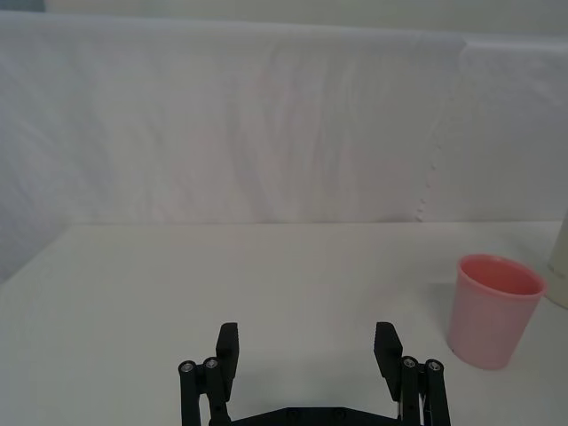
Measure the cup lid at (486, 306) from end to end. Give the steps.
True span ~ 10.6 cm
Edges: (460, 358), (510, 260)
Apparent span = sqrt((510 - 460)**2 + (358 - 260)**2) = 110 px
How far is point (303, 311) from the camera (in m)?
0.39
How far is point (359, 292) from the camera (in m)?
0.43
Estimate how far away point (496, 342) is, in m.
0.31
